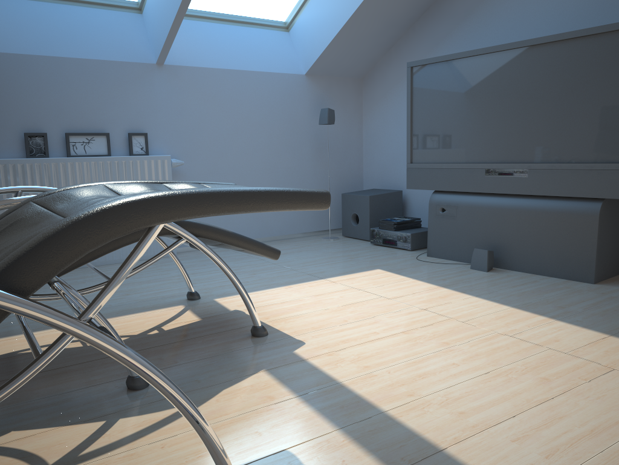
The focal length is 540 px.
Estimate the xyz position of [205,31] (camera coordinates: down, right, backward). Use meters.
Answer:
(-1.71, -0.89, -4.56)

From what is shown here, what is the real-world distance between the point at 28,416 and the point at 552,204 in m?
2.94

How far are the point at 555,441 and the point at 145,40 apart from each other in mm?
3966

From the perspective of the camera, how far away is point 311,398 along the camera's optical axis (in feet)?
5.71

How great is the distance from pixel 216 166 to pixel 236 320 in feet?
7.33

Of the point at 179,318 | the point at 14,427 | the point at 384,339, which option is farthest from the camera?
the point at 179,318

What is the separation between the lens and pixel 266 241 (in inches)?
192

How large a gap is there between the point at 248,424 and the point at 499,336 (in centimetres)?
121

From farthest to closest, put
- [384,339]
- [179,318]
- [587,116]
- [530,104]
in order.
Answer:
[530,104] > [587,116] > [179,318] > [384,339]

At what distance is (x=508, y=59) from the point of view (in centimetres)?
341

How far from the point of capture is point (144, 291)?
125 inches

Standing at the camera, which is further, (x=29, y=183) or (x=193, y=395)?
(x=29, y=183)

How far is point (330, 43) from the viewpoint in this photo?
4.58 metres

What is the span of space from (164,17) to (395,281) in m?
2.53

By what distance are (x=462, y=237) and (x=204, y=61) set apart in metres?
2.50

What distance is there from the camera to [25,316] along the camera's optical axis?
944 millimetres

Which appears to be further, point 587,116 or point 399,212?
point 399,212

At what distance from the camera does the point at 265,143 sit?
188 inches

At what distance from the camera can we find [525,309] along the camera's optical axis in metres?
2.65

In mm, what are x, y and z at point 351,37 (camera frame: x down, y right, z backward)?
(-1665, 360, -4592)

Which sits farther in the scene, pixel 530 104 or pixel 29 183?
pixel 29 183

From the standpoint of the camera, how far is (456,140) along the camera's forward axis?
3.78 meters

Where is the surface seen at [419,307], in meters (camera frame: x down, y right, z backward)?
(0.38, 0.56, -2.72)
